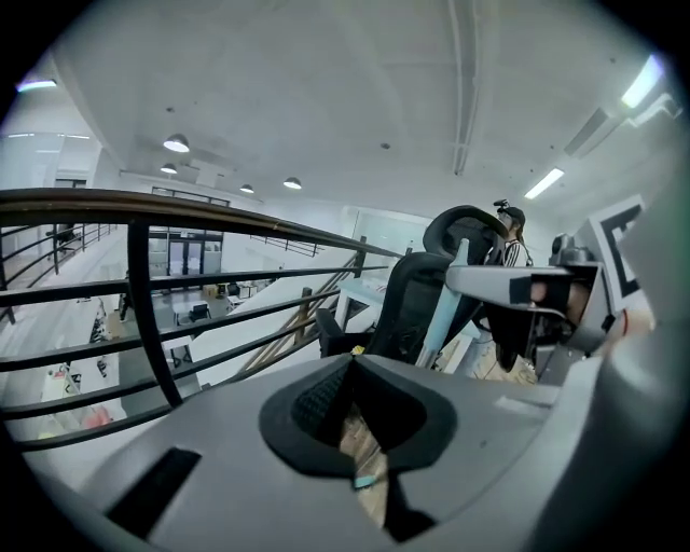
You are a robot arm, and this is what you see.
<question>depth from camera for the surface at column 437, row 313
Give it in feet. Format: JSON</question>
<answer>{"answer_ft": 0.5}</answer>
<question>In terms of depth, which comes first from the camera: the surface at column 499, row 293 or the surface at column 473, row 260? Format: JSON</question>
<answer>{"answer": "surface at column 499, row 293"}</answer>
<question>Estimate depth: the surface at column 481, row 196. Give it in feet. Format: JSON</question>
<answer>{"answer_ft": 9.7}</answer>
<question>what depth is the surface at column 464, row 148 at
Give it in feet. Format: JSON</question>
<answer>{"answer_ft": 7.2}</answer>
<question>Tell me the distance between the camera and the surface at column 478, row 194. Give it in feet. Format: JSON</question>
<answer>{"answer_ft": 9.8}</answer>
<question>What's the distance from my viewpoint to the surface at column 397, row 170 in feet? Format: JSON</question>
<answer>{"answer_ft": 11.5}</answer>
